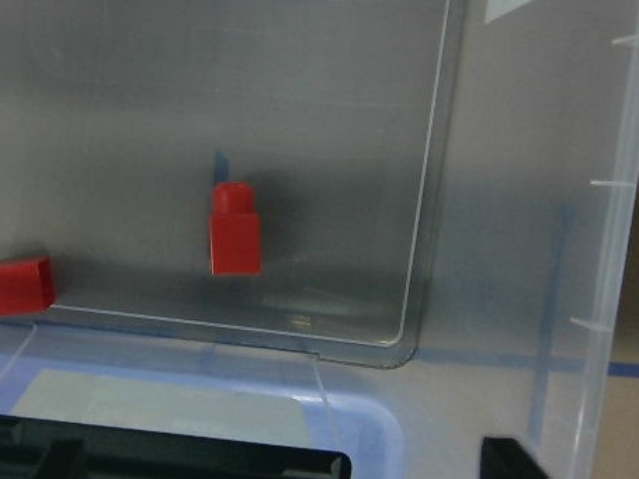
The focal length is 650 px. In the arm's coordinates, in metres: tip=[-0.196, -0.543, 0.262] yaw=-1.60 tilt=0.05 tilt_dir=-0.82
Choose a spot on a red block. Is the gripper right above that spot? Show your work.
Red block: at (4, 288)
Spot straight below the gripper: (239, 277)
Error right in the picture: about -0.140 m
Error up in the picture: about 0.000 m
Picture right, in the arm's axes = (cos(yaw), sin(yaw)) = (cos(-1.60), sin(-1.60)) = (-0.029, -1.000)
Picture up, in the arm's axes = (-sin(yaw), cos(yaw)) = (1.000, -0.029)
Move = error right * picture right + error up * picture up = -0.140 * (-0.029, -1.000) + 0.000 * (1.000, -0.029) = (0.004, 0.140) m
Goal = tip + move = (-0.196, -0.543) + (0.004, 0.140) = (-0.192, -0.403) m
Length of the move = sqrt(0.004^2 + 0.140^2) = 0.140 m
Lined up (within 0.02 m)? 0.140 >= 0.02, so no
